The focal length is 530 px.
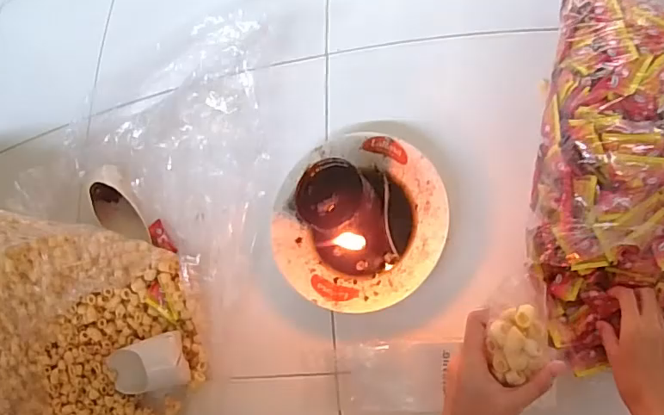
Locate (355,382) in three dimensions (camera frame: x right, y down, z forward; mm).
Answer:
(22, 188, 551)

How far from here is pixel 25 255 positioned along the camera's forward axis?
59.4 centimetres

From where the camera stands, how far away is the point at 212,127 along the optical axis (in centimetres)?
65.2

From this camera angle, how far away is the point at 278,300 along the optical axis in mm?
597

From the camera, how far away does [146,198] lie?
633 millimetres

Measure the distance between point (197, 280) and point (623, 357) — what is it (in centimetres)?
47.8

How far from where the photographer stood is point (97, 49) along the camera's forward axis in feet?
2.68

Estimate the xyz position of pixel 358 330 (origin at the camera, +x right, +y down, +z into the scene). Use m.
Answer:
(0.027, 0.132, 0.557)

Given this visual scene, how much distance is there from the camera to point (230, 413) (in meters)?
0.58

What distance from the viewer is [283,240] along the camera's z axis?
1.947 ft

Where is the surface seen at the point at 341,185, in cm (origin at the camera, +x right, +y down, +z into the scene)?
(0.9, -2.2, 53.6)

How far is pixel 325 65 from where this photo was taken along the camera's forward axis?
67.7 cm

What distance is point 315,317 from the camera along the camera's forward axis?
0.59 m
